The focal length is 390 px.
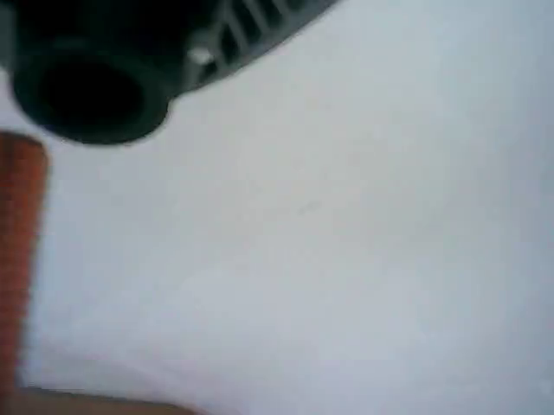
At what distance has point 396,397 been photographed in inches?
6.99

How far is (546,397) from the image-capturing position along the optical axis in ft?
0.542

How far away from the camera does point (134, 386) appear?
0.208 metres

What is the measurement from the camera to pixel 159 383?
0.677 ft

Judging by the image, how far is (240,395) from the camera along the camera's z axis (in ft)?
0.634

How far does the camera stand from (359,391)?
0.182 metres

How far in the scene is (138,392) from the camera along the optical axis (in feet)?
0.675

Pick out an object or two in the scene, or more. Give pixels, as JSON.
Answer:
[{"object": "black sleeve", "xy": [82, 86]}, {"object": "orange threaded shaft", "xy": [19, 260]}]
